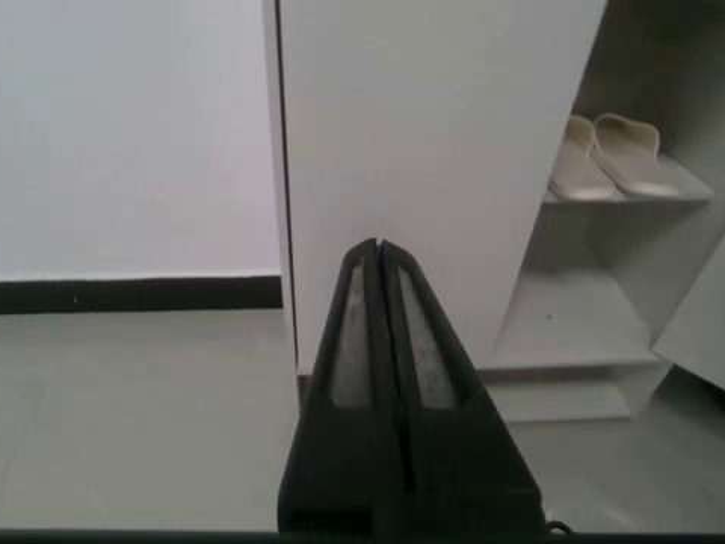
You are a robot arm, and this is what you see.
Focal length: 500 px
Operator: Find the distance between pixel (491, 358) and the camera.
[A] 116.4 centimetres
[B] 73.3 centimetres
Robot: [B] 73.3 centimetres
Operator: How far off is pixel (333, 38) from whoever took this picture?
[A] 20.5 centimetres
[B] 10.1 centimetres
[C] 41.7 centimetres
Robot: [C] 41.7 centimetres
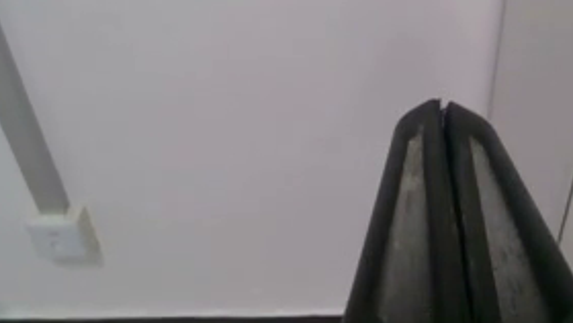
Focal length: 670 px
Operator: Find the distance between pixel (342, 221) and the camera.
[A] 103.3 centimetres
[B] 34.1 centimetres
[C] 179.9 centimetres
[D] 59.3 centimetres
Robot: [A] 103.3 centimetres
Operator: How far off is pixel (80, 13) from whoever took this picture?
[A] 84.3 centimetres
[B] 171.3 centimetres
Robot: [A] 84.3 centimetres
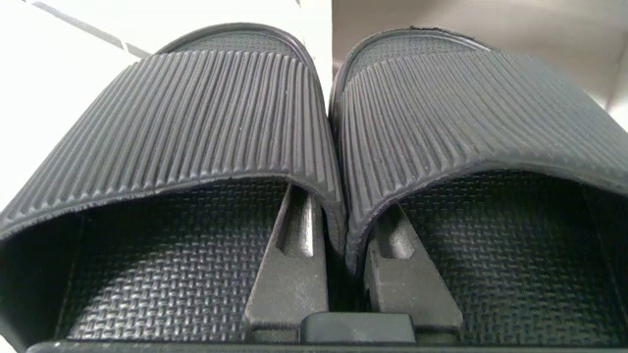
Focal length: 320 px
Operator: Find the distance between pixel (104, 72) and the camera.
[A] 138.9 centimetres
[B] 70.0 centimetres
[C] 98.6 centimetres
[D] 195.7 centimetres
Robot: [A] 138.9 centimetres
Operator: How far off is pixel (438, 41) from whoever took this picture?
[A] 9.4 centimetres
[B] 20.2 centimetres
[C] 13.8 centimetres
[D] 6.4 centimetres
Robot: [C] 13.8 centimetres
